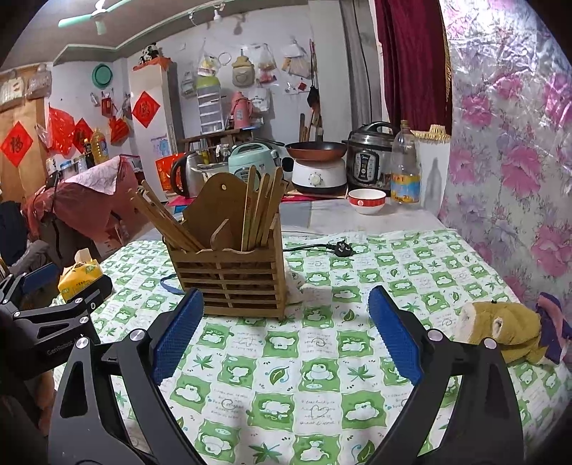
How far does the wooden holder at pixel (229, 275) lie from the point of view of this shot? ~0.270 meters
How much deeper does pixel (134, 80) sit in the image than pixel (432, 272)? ~1.313 meters
Give the range difference of pixel (294, 101) relative to pixel (242, 259). ~1.822 meters
Quick one: depth of pixel (183, 265)? ~0.270 meters
Given pixel (347, 371) and pixel (427, 134), return the one closer to the camera. Pixel (347, 371)
How far does pixel (432, 272) sit from pixel (134, 80)? ~3.008 meters
